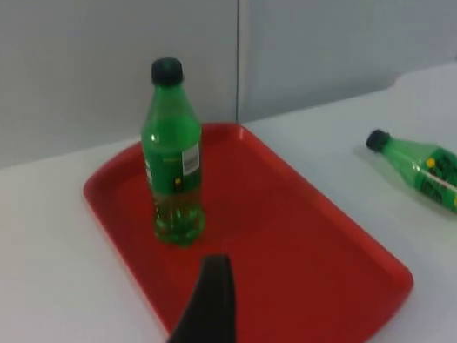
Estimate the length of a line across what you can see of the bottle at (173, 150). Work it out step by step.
Actual span ≈ 5.7 cm
Edges: (144, 152), (200, 150)
Span in the image = √((200 − 144)² + (152 − 150)²) = 56 px
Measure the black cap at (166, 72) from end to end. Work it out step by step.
Actual span ≈ 2.8 cm
Edges: (151, 72), (182, 72)
Span in the image = 182 − 151 = 31 px
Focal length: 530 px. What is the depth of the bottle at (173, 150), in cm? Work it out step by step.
Depth = focal length × actual span ÷ span in the image = 530 × 5.7 ÷ 56 = 53.9 cm
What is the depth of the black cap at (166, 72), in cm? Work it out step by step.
Depth = focal length × actual span ÷ span in the image = 530 × 2.8 ÷ 31 = 47.9 cm
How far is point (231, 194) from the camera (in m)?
0.686
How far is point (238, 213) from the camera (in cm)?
65.9
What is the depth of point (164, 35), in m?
0.692
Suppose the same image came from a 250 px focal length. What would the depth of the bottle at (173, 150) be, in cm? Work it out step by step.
Depth = focal length × actual span ÷ span in the image = 250 × 5.7 ÷ 56 = 25.4 cm
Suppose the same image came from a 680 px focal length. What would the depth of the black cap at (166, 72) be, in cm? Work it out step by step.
Depth = focal length × actual span ÷ span in the image = 680 × 2.8 ÷ 31 = 61.4 cm
